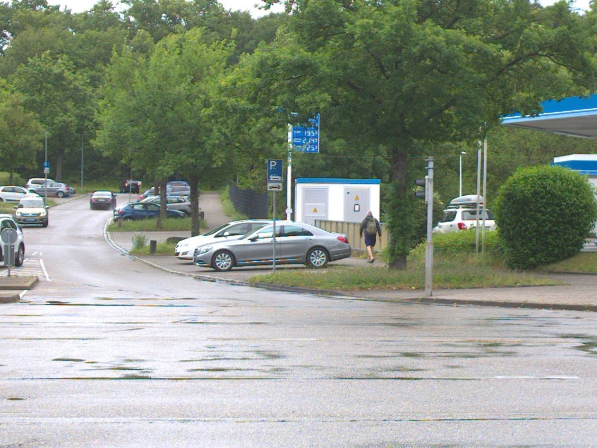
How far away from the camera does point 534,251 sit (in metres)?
45.2

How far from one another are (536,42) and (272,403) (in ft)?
90.5

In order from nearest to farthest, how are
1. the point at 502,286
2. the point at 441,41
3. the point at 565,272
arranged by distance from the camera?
the point at 441,41
the point at 502,286
the point at 565,272

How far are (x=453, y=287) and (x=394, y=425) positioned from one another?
86.1 ft

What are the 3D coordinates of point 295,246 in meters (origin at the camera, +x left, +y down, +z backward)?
(0.08, 0.72, -51.87)

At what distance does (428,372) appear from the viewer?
1803cm

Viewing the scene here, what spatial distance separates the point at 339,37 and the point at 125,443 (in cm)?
2924

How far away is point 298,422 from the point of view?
13.3 metres

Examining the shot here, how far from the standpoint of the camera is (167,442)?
38.8 feet

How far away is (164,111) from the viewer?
64.1 meters

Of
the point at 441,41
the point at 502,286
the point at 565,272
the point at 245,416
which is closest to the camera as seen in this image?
the point at 245,416

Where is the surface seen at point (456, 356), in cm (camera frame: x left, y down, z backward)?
(-195, 163, -2008)

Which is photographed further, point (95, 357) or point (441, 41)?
point (441, 41)

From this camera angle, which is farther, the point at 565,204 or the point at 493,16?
the point at 565,204

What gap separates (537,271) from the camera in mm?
45174

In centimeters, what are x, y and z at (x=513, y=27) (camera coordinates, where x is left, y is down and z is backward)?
(-540, -489, -4072)

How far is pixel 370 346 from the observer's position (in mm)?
21551

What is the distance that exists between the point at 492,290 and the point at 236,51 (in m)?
29.8

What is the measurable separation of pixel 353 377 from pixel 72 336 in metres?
6.87

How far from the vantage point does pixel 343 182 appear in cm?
7951

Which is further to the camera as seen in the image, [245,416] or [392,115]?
[392,115]

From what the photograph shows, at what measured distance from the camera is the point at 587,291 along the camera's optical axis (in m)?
36.8

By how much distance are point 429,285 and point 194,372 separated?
21969 millimetres
